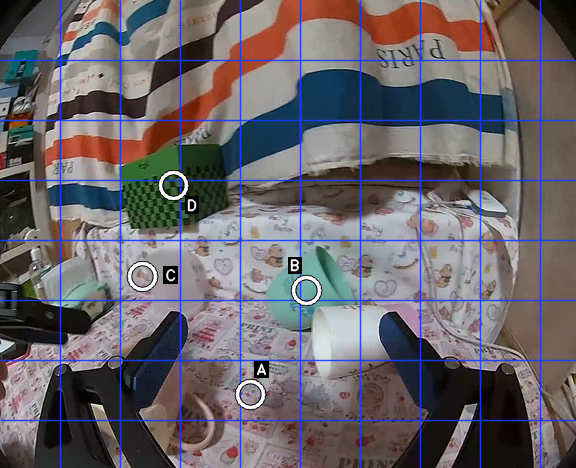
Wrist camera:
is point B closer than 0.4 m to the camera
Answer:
Yes
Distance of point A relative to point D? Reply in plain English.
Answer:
Around 0.320 m.
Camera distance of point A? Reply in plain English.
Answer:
The depth is 0.198 m.
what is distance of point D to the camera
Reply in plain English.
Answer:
Approximately 0.337 m.
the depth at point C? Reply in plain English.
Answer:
Roughly 0.458 m from the viewpoint.
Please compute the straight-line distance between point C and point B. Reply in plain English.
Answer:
Around 0.415 m.
